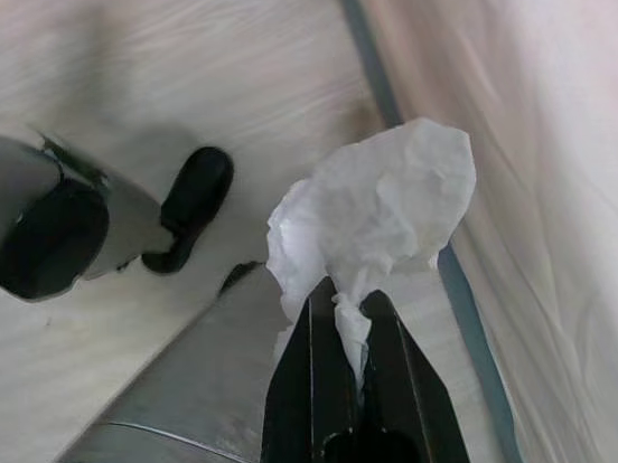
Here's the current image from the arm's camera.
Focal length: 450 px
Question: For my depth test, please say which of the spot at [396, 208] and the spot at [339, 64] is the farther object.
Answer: the spot at [339, 64]

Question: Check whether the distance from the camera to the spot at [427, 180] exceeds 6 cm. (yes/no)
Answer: yes

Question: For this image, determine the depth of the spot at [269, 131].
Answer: 61.3 cm

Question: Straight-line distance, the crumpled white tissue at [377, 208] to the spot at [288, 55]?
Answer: 56.4 cm

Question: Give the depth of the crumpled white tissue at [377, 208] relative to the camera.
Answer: 9.6 cm

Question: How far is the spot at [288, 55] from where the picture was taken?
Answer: 60.8 cm

